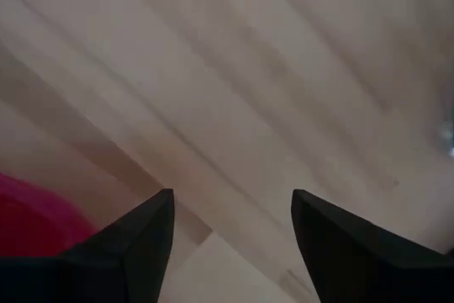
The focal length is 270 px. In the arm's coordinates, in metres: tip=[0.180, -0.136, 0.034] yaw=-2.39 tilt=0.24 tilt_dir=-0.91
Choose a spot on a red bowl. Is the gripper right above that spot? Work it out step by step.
Red bowl: at (1, 218)
Spot straight below the gripper: (223, 178)
Error right in the image ≈ -0.112 m
Error up in the image ≈ -0.017 m
Image right, in the arm's axes = (cos(yaw), sin(yaw)) = (cos(-2.39), sin(-2.39)) = (-0.731, -0.683)
Image up, in the arm's axes = (-sin(yaw), cos(yaw)) = (0.683, -0.731)
Move = error right × image right + error up × image up = -0.112 × (-0.731, -0.683) + (-0.017) × (0.683, -0.731) = (0.070, 0.089) m
Goal = tip + move = (0.180, -0.136) + (0.070, 0.089) = (0.250, -0.047) m
Length of the move = √(0.070² + 0.089²) = 0.113 m
Lined up (within 0.02 m)? 0.113 ≥ 0.02, so no
